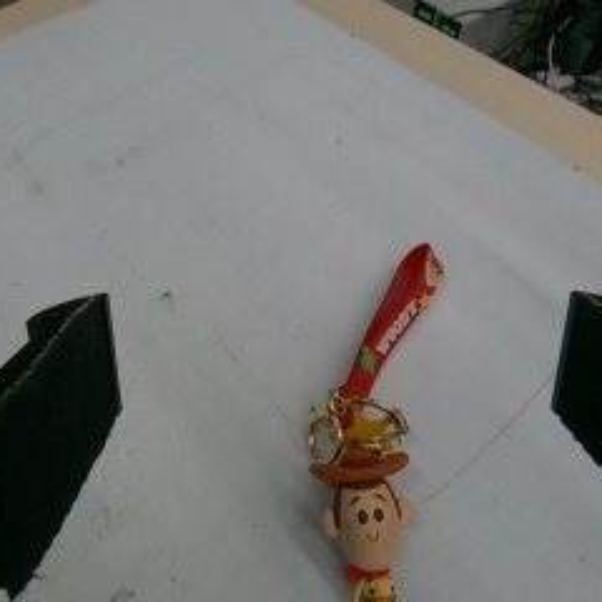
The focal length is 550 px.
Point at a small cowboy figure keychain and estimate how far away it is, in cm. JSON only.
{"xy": [369, 515], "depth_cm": 20.8}
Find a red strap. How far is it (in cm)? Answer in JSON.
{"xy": [420, 269], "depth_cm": 27.9}
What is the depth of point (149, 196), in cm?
33.8
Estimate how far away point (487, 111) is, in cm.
37.2
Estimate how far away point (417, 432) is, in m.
0.250
